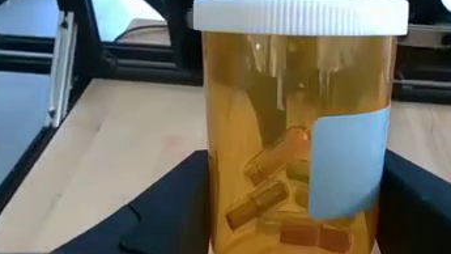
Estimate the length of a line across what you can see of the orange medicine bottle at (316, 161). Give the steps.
Real size ≈ 3.6 cm
Edge pixels: (209, 161), (383, 161)
Size in pixels = 383 − 209 = 174 px
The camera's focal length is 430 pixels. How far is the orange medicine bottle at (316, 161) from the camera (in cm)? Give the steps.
Depth = focal length × real size ÷ size in pixels = 430 × 3.6 ÷ 174 = 8.9 cm
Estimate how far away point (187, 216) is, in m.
0.076
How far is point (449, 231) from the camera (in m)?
0.067
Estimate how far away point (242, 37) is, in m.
0.080
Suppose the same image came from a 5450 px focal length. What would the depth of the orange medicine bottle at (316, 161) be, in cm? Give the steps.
Depth = focal length × real size ÷ size in pixels = 5450 × 3.6 ÷ 174 = 112.8 cm
